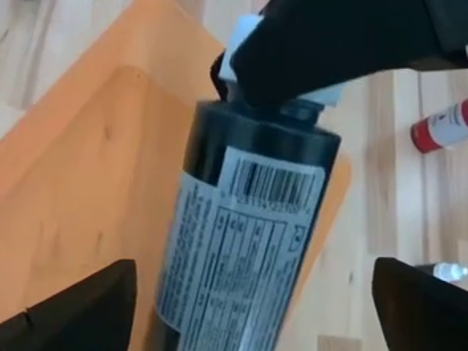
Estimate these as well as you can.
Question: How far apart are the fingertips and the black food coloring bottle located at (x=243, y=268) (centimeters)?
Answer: 1.5 centimeters

